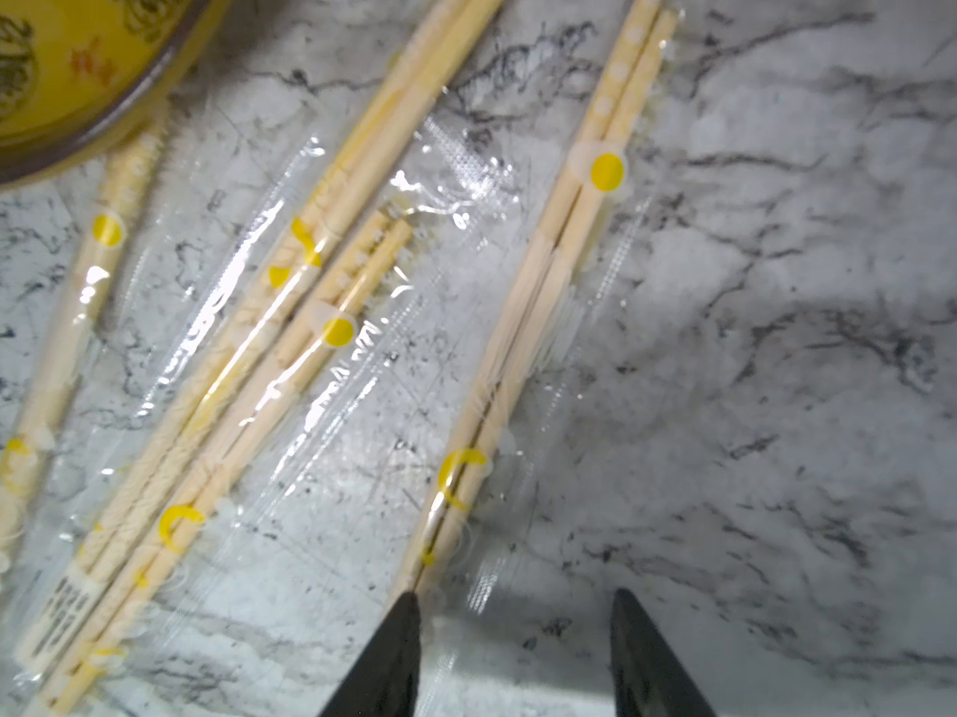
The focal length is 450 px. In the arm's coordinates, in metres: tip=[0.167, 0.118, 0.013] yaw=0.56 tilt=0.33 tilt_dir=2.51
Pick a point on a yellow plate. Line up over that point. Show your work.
Yellow plate: at (31, 65)
Where the gripper would land: (523, 601)
Gap right in the image ≈ -0.097 m
Gap up in the image ≈ 0.105 m
Image right, in the arm's axes = (cos(yaw), sin(yaw)) = (cos(0.56), sin(0.56)) = (0.847, 0.531)
Image up, in the arm's axes = (-sin(yaw), cos(yaw)) = (-0.531, 0.847)
Move = gap right · image right + gap up · image up = -0.097 · (0.847, 0.531) + 0.105 · (-0.531, 0.847) = (-0.138, 0.037) m
New position = tip + move = (0.167, 0.118) + (-0.138, 0.037) = (0.029, 0.155) m
Distance to move = √((-0.138)² + 0.037²) = 0.143 m
Lined up before the move (within 0.02 m)? 0.143 ≥ 0.02, so no
